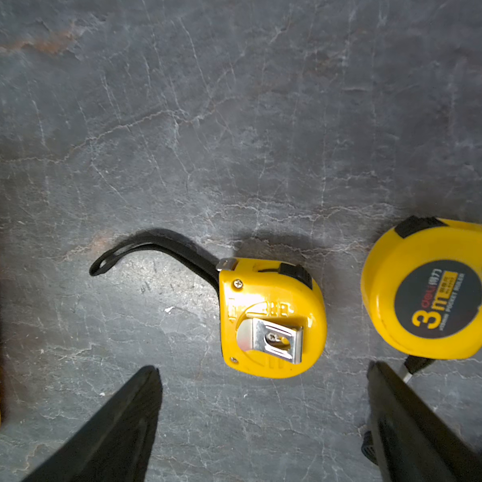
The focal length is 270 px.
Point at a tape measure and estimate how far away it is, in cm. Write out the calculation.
Pixel: (440, 266)
Opposite edges: (414, 355), (457, 221)
Size in the image = √((457 - 414)² + (355 - 221)²) = 141 px
True size ≈ 5.9 cm
Depth = focal length × true size / size in the image = 270 × 5.9 / 141 = 11.3 cm
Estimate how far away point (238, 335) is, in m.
0.14
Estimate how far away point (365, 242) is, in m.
0.14
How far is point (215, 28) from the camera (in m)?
0.12
